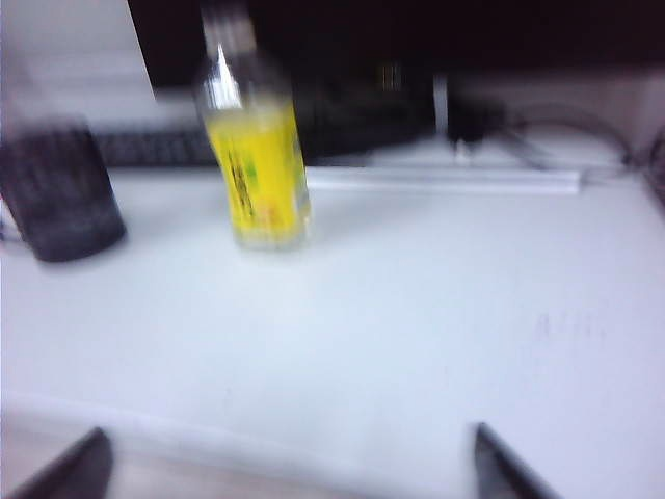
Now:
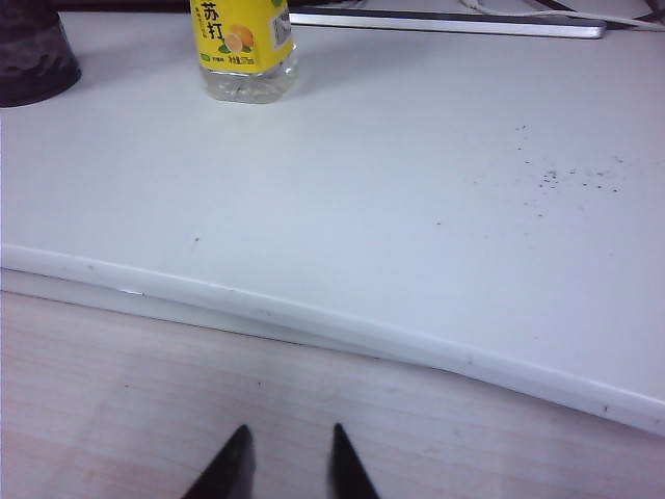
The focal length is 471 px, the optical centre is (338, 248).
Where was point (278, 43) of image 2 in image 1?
[298, 205]
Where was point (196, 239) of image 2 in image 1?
[226, 392]
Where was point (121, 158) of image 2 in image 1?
[159, 312]
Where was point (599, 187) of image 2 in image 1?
[589, 334]
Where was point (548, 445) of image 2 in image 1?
out of view
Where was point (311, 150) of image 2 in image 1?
[327, 300]
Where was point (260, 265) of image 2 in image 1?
[283, 417]
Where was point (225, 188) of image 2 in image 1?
[252, 339]
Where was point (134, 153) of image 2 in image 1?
[171, 306]
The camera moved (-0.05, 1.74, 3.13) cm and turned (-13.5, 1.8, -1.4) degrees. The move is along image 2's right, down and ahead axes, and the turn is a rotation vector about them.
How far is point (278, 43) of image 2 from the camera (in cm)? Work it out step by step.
Same point in image 1: (298, 205)
Lens distortion: small
With the camera's turn undone = (298, 205) rotated by (13.5, -1.8, 1.4) degrees = (283, 87)
Parallax in y = 87 - 43 = 44 px
Pixels from centre = 87 - 248 = -161 px
Depth = (focal length * move down - pixels from centre * move ahead) / parallax = (471 * 1.74 - (-161) * 3.13) / 44 = (819.54 - (-503.93)) / 44 = 1323.47 / 44 = 30.1 cm
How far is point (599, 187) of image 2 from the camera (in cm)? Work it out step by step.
Same point in image 1: (589, 334)
Lens distortion: small
With the camera's turn undone = (589, 334) rotated by (13.5, -1.8, 1.4) degrees = (566, 227)
Parallax in y = 227 - 187 = 40 px
Pixels from centre = 227 - 248 = -21 px
Depth = (focal length * move down - pixels from centre * move ahead) / parallax = (471 * 1.74 - (-21) * 3.13) / 40 = (819.54 - (-65.73)) / 40 = 885.27 / 40 = 22.1 cm
